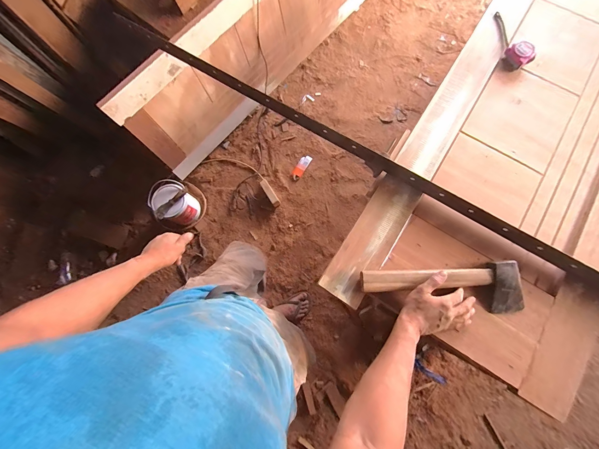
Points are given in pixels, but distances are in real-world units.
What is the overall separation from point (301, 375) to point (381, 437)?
24.9cm

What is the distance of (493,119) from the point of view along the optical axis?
0.753 m

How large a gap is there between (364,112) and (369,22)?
70.8 centimetres

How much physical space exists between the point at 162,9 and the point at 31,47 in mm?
895

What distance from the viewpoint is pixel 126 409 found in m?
0.205

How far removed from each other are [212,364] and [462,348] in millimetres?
541

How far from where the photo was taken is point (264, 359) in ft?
1.383

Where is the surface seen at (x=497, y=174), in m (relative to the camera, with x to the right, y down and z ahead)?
(0.507, -0.128, 0.708)

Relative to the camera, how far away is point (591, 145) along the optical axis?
2.418 ft

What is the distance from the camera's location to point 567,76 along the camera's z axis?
0.797 m

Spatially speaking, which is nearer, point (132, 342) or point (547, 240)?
point (132, 342)

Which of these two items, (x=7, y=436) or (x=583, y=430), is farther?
(x=583, y=430)

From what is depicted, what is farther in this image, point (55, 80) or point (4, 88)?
point (55, 80)

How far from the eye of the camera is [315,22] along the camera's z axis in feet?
5.467

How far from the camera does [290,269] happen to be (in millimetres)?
1475

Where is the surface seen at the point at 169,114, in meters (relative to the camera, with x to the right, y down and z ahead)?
(-0.614, -0.519, 1.303)

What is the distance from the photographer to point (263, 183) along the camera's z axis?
1574mm

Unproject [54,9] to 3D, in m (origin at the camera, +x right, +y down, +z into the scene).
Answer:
(-1.264, -1.110, 1.428)

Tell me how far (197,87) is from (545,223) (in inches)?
56.33

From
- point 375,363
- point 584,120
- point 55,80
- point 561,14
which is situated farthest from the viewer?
point 55,80

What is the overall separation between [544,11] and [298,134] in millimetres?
1094

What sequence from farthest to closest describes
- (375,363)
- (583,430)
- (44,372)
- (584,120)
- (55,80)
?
(55,80) → (583,430) → (584,120) → (375,363) → (44,372)

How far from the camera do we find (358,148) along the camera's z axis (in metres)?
0.689
